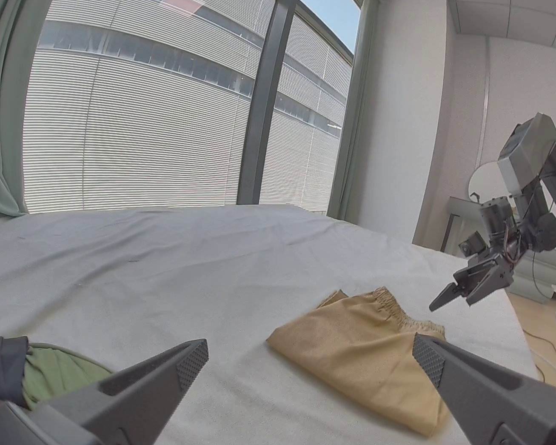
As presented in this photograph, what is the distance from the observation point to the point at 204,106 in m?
1.227

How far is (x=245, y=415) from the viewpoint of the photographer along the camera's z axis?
0.623 feet

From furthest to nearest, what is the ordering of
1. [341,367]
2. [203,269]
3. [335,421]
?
[203,269] > [341,367] > [335,421]

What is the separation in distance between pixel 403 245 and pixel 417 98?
157.9 cm

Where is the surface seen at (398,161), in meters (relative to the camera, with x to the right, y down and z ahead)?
(1.107, -0.577, 1.827)

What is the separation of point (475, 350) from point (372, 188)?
74.84 inches

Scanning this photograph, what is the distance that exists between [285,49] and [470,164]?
88.51 inches

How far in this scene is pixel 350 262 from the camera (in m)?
0.681

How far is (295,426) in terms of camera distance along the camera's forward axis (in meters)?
0.181

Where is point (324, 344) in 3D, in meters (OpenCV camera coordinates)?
(0.060, 0.166, 0.269)

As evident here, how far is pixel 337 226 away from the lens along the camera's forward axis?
47.14 inches

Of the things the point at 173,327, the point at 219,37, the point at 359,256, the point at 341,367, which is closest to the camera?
the point at 341,367

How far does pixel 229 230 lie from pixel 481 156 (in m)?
2.732

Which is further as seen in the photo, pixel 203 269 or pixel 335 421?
pixel 203 269

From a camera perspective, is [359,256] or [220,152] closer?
[359,256]

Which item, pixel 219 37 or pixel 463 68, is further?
pixel 463 68

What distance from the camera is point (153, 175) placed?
1.113 meters

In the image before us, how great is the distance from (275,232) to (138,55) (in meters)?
1.144

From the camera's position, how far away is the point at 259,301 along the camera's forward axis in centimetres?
41.2

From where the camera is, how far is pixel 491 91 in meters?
1.595

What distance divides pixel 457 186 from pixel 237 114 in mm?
2389

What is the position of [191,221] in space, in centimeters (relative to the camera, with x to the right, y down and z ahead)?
(-36.1, -0.8, 89.7)

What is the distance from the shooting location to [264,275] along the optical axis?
52.1cm
